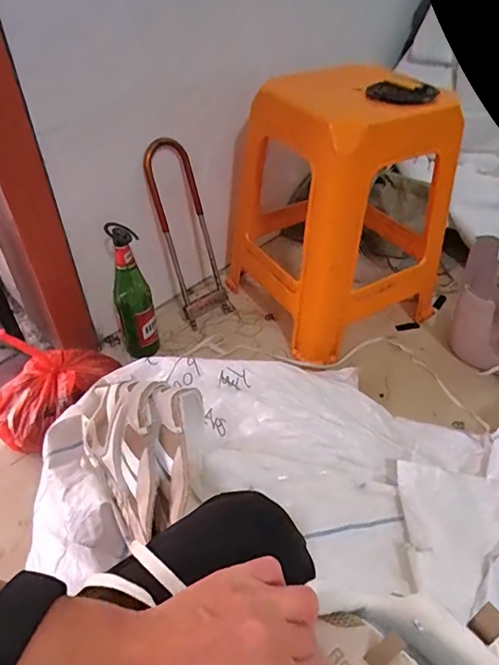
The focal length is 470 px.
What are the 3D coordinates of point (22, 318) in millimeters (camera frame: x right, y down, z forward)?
(-478, -30, 981)

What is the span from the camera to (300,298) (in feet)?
2.95

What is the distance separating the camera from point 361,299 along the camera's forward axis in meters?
0.92

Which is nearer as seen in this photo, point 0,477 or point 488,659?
point 488,659

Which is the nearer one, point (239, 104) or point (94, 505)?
point (94, 505)

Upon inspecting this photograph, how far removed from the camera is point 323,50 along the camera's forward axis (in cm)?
120.3

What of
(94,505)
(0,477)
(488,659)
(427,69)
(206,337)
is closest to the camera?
(488,659)

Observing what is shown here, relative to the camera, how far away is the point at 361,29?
1213mm

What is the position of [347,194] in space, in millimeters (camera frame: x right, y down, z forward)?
(165, -234, 785)

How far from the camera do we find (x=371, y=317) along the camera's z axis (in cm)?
104.7

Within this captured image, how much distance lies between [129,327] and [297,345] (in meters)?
0.34

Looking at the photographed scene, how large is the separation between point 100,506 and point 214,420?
0.694 ft

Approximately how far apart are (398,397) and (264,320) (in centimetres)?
33.0

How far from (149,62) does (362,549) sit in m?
0.81

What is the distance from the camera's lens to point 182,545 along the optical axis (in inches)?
13.49

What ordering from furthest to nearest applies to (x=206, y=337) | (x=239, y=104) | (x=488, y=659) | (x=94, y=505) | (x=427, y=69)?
(x=427, y=69) → (x=239, y=104) → (x=206, y=337) → (x=94, y=505) → (x=488, y=659)

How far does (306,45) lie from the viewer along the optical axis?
3.795 feet

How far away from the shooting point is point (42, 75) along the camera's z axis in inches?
20.84

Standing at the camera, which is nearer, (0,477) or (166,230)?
(0,477)

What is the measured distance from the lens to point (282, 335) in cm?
102.3

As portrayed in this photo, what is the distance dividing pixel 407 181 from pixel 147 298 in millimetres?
765

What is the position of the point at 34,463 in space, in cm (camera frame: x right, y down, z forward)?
(-35.4, 21.6, 76.7)

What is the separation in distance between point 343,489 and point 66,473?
0.39 m
